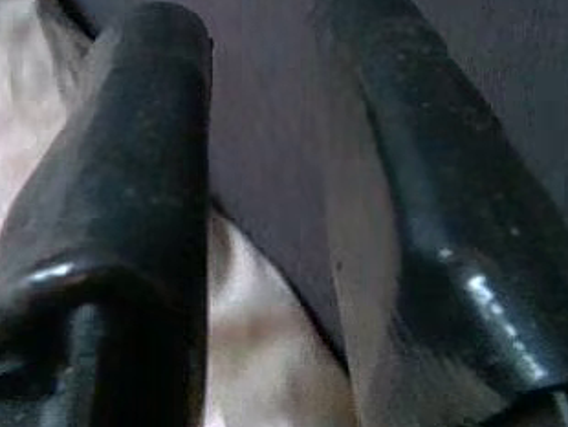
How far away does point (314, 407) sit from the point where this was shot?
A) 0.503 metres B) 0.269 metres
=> B) 0.269 metres
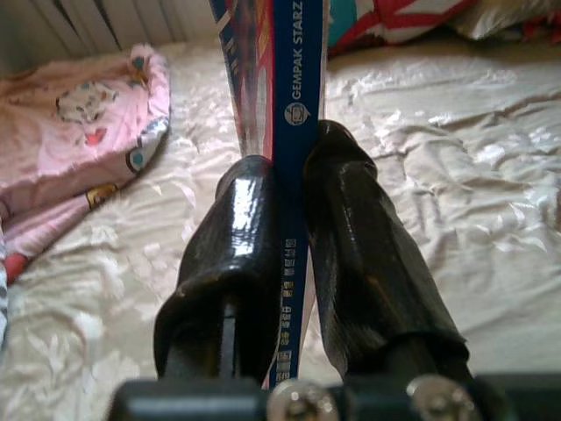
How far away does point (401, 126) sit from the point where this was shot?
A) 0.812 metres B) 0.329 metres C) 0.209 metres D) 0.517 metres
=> A) 0.812 metres
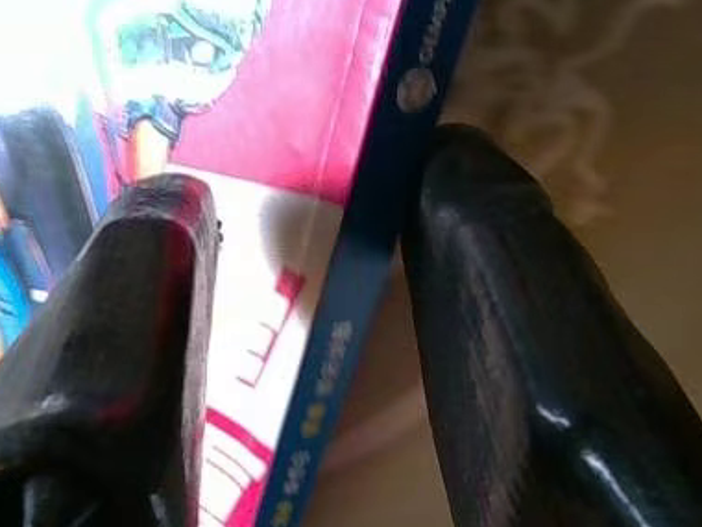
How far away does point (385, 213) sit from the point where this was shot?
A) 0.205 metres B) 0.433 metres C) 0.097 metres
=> C) 0.097 metres
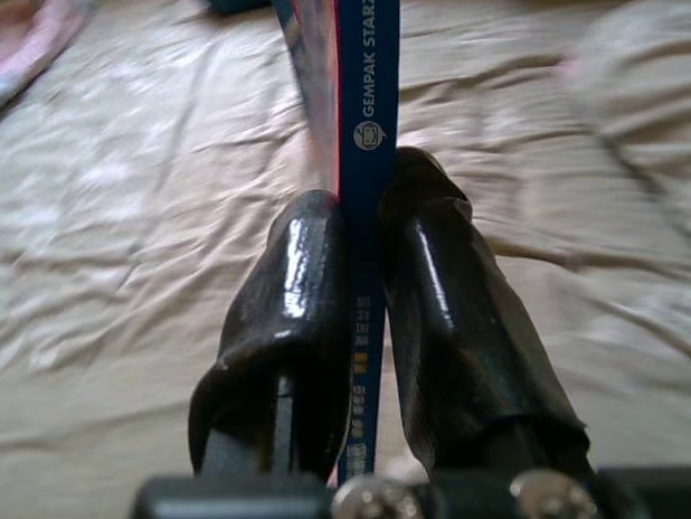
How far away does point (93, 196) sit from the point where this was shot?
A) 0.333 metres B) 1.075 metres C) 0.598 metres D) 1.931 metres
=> C) 0.598 metres
